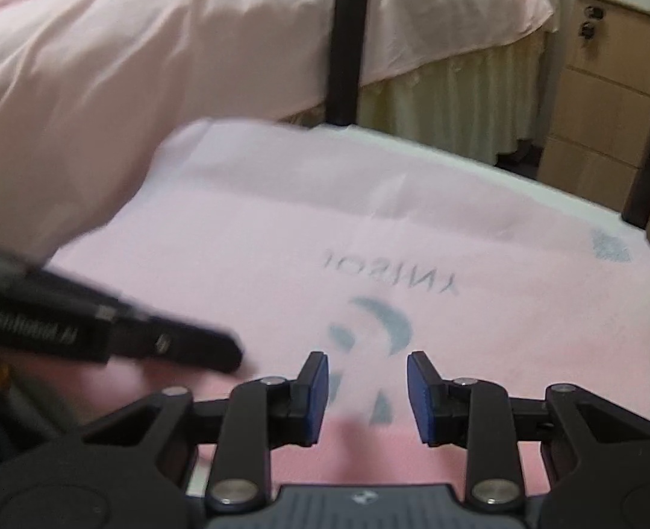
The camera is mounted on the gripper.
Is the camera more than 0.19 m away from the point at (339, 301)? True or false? true
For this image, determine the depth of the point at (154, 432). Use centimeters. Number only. 7.5
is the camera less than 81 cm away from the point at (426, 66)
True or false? true
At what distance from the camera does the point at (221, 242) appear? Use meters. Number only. 0.295
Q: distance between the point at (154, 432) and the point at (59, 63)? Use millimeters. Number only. 315
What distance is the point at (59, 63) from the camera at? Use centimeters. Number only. 26.9
